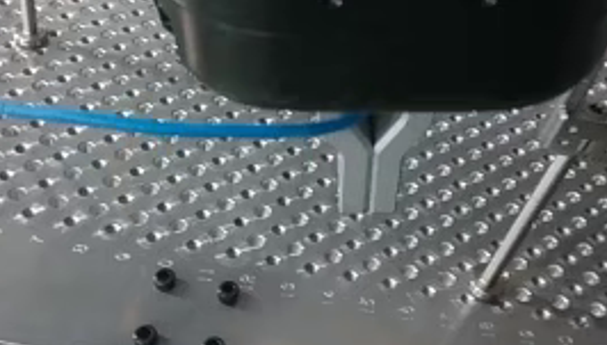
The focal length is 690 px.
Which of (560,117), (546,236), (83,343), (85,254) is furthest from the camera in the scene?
(546,236)

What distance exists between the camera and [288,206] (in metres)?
0.374

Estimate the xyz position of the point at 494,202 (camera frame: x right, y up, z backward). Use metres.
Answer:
(0.111, -0.017, -0.403)

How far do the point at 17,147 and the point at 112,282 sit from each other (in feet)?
0.332

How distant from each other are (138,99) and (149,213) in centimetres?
8.7

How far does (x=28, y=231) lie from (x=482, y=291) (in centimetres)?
22.6

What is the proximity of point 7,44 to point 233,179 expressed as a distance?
0.168 meters

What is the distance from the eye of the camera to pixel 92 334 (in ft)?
0.999

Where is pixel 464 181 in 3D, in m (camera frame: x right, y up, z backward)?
(0.096, -0.005, -0.411)

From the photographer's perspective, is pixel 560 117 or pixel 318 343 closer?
pixel 560 117

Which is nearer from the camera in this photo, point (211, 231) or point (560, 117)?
point (560, 117)

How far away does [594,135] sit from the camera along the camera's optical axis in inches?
10.68

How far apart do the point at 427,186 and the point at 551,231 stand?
0.074m

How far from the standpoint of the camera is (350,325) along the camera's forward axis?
0.330 metres

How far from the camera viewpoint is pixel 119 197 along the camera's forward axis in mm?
359

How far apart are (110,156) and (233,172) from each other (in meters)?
0.067

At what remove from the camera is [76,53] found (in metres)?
0.429

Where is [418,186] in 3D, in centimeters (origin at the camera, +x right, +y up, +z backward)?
(6.7, -0.8, -40.2)

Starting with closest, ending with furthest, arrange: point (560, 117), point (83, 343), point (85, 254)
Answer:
1. point (560, 117)
2. point (83, 343)
3. point (85, 254)

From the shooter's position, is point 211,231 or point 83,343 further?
point 211,231

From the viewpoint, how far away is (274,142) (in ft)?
1.331

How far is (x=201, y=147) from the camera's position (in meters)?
0.396

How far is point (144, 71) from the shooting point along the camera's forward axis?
0.429 meters
